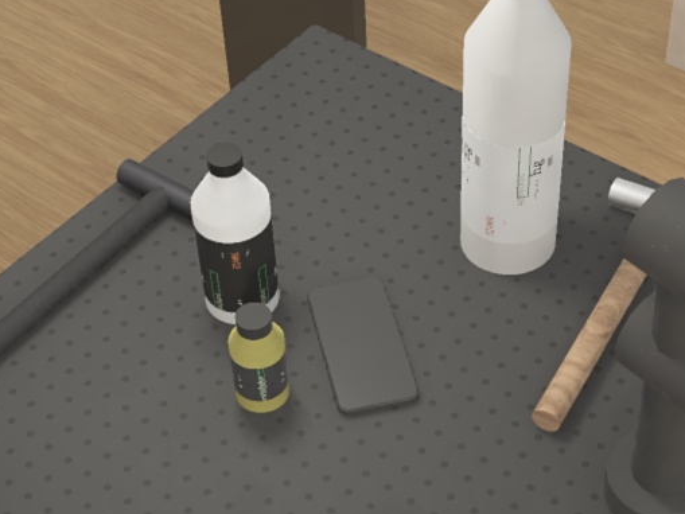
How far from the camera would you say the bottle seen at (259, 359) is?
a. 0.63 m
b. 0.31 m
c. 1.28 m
c. 1.28 m
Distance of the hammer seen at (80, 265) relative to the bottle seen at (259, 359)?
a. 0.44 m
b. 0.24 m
b. 0.24 m
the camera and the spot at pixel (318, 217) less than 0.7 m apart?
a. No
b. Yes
a. No
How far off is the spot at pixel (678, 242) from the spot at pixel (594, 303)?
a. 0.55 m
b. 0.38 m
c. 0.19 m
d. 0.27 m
b. 0.38 m
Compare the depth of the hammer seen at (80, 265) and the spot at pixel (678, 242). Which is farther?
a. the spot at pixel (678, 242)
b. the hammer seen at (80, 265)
b. the hammer seen at (80, 265)
